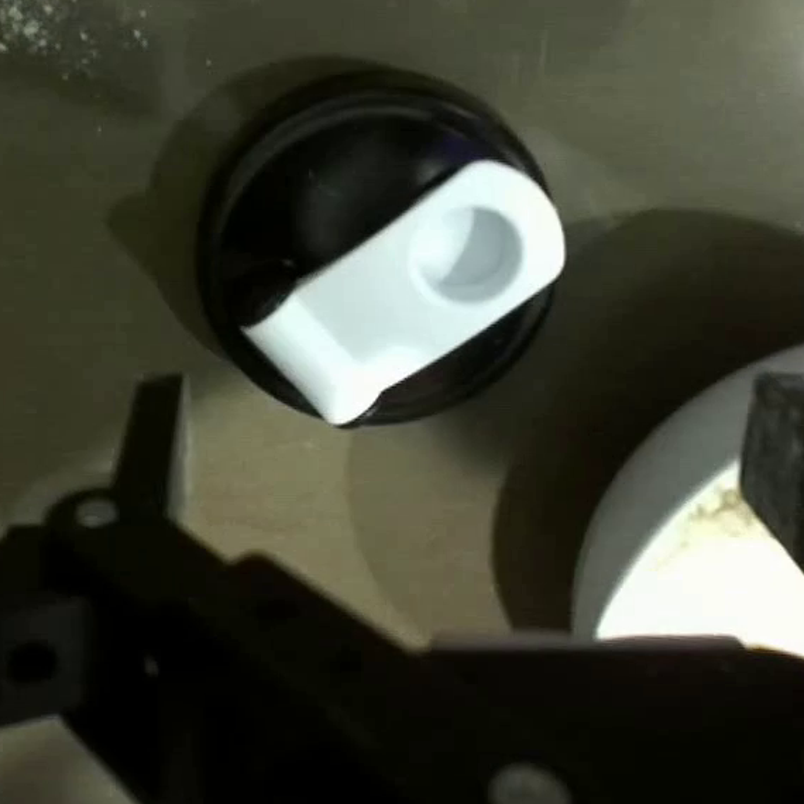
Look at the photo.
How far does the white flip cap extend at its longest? 7.8 centimeters
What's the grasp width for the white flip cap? 3.5 centimeters
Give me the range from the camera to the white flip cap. 26.2 centimeters
